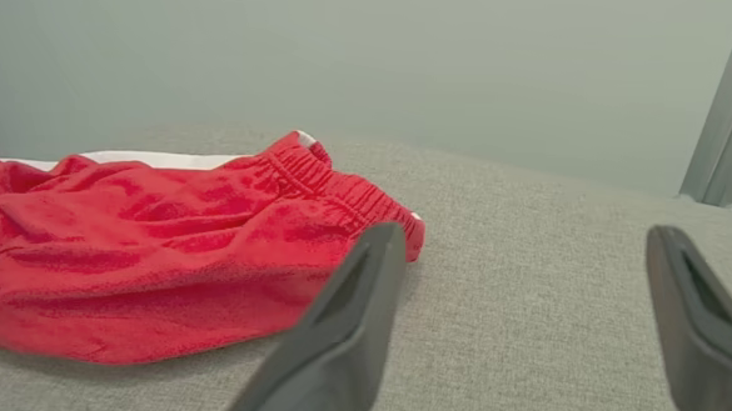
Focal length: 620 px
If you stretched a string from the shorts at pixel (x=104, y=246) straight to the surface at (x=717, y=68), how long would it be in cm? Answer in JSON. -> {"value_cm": 65.6}
